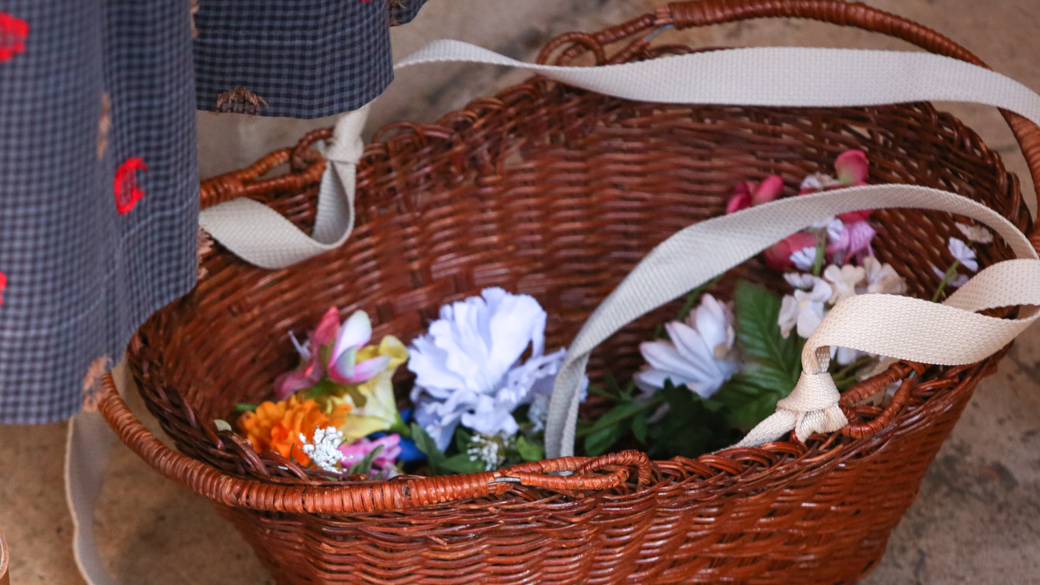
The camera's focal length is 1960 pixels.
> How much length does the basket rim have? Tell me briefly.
Estimated 41.5 cm.
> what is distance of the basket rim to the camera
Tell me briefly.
Roughly 82.9 cm.
